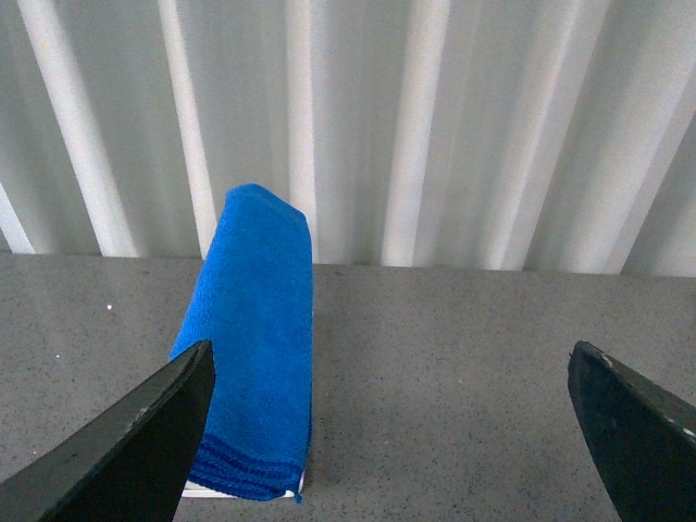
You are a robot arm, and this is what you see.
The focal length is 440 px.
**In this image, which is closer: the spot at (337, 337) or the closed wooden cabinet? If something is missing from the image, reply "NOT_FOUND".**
NOT_FOUND

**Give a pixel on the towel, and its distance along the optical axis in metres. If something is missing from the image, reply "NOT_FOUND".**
(252, 338), 0.291 m

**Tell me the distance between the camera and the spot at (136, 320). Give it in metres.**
About 0.541 m

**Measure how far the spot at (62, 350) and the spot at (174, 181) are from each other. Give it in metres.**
About 0.276 m

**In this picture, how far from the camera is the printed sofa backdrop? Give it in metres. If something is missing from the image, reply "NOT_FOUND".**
NOT_FOUND

